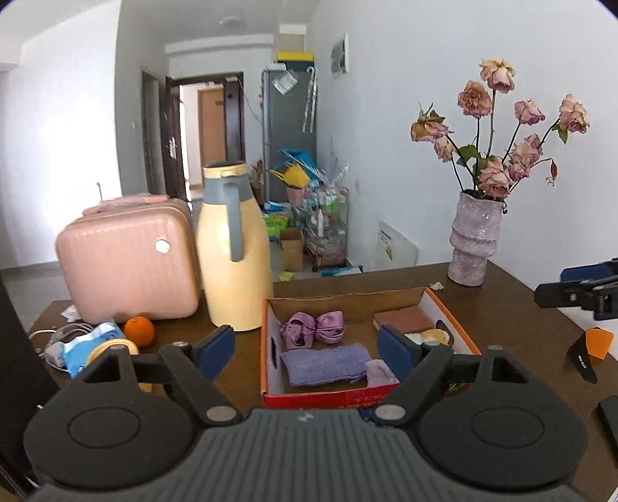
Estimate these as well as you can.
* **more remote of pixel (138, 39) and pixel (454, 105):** pixel (138, 39)
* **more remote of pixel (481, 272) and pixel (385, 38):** pixel (385, 38)
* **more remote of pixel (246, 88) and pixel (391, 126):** pixel (246, 88)
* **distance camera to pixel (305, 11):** 7.5 feet
